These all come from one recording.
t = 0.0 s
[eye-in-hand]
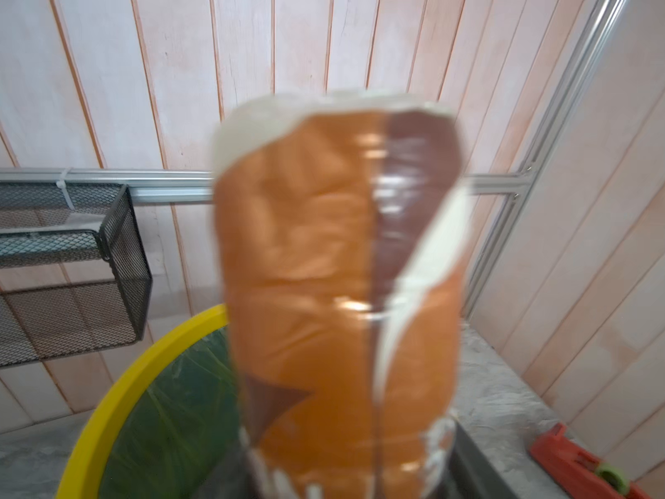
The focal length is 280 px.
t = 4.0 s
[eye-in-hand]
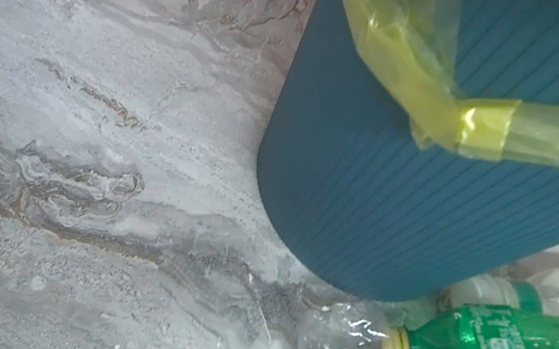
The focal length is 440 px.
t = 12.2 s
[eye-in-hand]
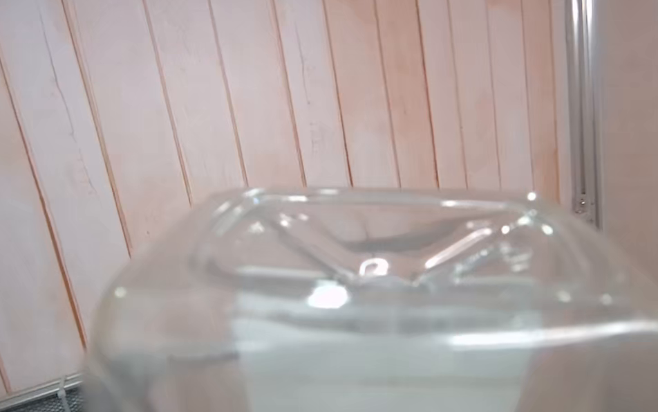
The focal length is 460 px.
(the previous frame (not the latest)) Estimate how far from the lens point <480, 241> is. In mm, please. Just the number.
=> 272
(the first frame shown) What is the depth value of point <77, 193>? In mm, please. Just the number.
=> 312
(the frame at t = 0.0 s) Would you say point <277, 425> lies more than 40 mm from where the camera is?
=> Yep.
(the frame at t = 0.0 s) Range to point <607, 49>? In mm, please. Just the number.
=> 477
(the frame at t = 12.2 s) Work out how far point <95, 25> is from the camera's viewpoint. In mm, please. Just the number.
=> 522
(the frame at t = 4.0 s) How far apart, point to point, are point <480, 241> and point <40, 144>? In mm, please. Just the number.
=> 321
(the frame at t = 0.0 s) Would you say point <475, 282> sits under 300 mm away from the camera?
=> Nope.
